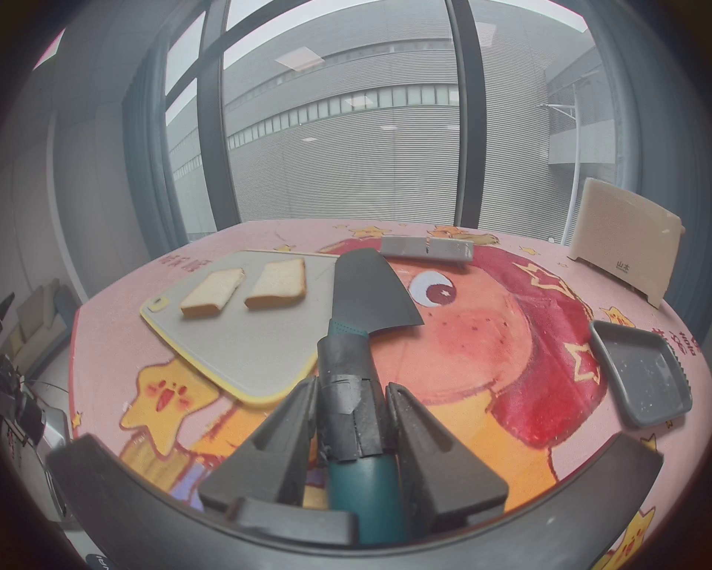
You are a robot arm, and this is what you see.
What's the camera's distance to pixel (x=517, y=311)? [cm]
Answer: About 14.7 centimeters.
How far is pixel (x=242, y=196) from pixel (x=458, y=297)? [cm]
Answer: About 139.2 centimeters.
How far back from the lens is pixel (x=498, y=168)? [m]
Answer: About 0.544 meters.
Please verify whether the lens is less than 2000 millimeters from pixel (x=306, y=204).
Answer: Yes.
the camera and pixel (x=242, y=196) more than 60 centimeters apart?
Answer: Yes.
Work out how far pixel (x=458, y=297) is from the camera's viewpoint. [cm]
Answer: About 17.3 centimeters.
